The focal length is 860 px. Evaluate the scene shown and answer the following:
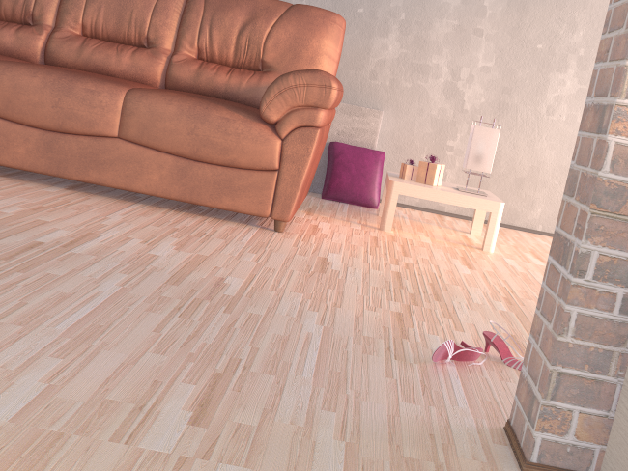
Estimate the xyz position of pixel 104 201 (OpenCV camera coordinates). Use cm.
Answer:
(-81, -13, 337)

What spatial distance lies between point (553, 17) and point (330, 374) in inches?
144

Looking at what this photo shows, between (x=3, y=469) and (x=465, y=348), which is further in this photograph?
(x=465, y=348)

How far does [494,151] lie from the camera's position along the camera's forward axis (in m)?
4.06

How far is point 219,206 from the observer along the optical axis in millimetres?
3390

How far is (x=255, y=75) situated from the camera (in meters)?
3.94

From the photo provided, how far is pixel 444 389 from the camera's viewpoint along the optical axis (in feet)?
6.09

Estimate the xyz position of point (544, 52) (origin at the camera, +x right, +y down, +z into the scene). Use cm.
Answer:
(133, -106, 490)

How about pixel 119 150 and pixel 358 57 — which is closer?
pixel 119 150

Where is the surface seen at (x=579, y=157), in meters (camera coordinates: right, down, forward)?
(0.48, -0.14, 1.54)

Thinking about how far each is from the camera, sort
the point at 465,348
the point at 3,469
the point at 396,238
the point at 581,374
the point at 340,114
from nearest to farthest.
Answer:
1. the point at 3,469
2. the point at 581,374
3. the point at 465,348
4. the point at 396,238
5. the point at 340,114

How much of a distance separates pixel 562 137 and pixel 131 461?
418 cm

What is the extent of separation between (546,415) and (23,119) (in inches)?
101

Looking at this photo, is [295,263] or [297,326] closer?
[297,326]

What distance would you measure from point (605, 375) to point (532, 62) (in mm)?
3754

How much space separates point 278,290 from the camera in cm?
246

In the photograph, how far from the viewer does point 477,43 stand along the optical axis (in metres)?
4.91

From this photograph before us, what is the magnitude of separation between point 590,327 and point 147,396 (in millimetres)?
778

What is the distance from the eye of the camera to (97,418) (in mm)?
1390

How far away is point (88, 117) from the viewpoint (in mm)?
3350

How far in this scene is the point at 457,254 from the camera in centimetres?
373

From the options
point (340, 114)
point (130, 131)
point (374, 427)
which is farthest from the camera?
point (340, 114)

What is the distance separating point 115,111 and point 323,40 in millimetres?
1117
